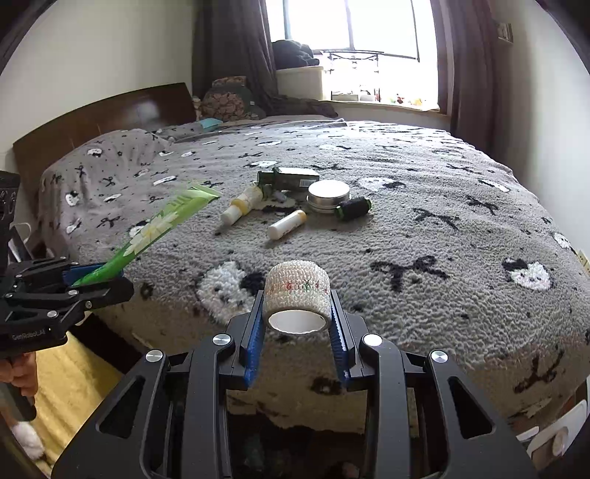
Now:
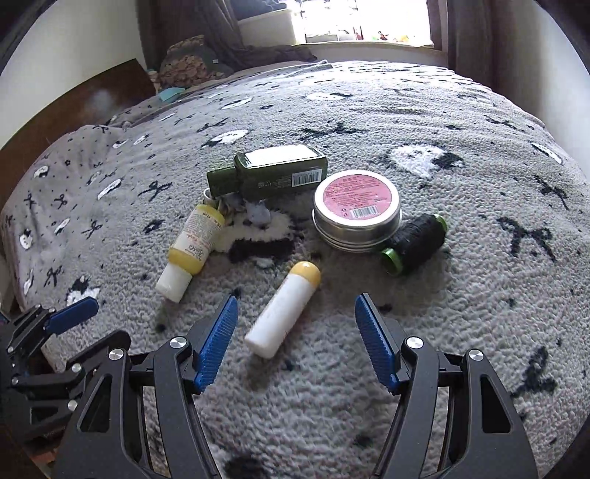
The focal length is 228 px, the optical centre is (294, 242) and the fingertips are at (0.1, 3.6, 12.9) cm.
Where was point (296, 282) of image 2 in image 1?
[294, 214]
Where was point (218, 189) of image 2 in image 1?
[262, 181]
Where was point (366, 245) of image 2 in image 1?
[330, 208]
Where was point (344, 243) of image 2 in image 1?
[320, 206]
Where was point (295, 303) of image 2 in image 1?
[293, 221]
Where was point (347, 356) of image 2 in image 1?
[312, 240]
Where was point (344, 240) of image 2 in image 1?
[319, 205]
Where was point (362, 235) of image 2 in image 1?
[328, 202]
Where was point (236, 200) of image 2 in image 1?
[269, 190]
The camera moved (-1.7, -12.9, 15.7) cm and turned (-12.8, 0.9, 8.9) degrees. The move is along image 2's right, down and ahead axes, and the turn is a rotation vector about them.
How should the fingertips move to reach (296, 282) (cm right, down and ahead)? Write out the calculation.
Same point in image 1: (294, 214)
Lens distortion: small
Without the rotation = (294, 214) rotated by (12.8, -0.9, -8.9) degrees = (282, 161)
Parallax in y = 161 - 282 = -121 px
Pixels from centre = 161 - 242 = -81 px
Depth = (focal length * move down - pixels from centre * move ahead) / parallax = (228 * (-12.9) - (-81) * 15.7) / (-121) = (-2941.2 - (-1271.7)) / (-121) = -1669.5 / (-121) = 13.8 cm
Right of the camera = (x - centre x) * depth / focal length = (296 - 294) * 13.8 / 228 = 0.1 cm
Down from the camera = (y - centre y) * depth / focal length = (282 - 242) * 13.8 / 228 = 2.4 cm
From the fingertips = (right, down, depth) - fingertips = (0.1, 2.4, 13.8) - (0.1, 3.6, 12.9) = (0.0, -1.2, 0.9) cm
Would closing now pinch that exact spot? maybe
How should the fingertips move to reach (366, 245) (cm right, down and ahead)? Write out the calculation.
Same point in image 1: (330, 208)
Lens distortion: small
Without the rotation = (330, 208) rotated by (12.8, -0.9, -8.9) degrees = (318, 148)
Parallax in y = 148 - 245 = -97 px
Pixels from centre = 148 - 242 = -94 px
Depth = (focal length * move down - pixels from centre * move ahead) / parallax = (228 * (-12.9) - (-94) * 15.7) / (-97) = (-2941.2 - (-1475.8)) / (-97) = -1465.4 / (-97) = 15.1 cm
Right of the camera ≈ 5.0 cm
Down from the camera ≈ 0.2 cm
From the fingertips = (right, down, depth) - fingertips = (5.0, 0.2, 15.1) - (0.1, 3.6, 12.9) = (4.9, -3.4, 2.2) cm
Would closing now pinch that exact spot? no
